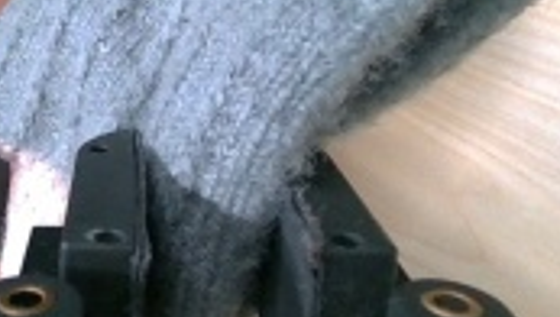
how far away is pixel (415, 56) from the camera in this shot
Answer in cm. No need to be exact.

9 centimetres

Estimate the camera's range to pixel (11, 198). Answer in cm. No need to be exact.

13 centimetres

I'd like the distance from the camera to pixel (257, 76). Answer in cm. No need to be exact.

9 centimetres

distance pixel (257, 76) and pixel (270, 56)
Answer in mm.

3 millimetres

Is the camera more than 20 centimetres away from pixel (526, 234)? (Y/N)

Y

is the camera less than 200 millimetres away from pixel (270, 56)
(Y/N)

Y

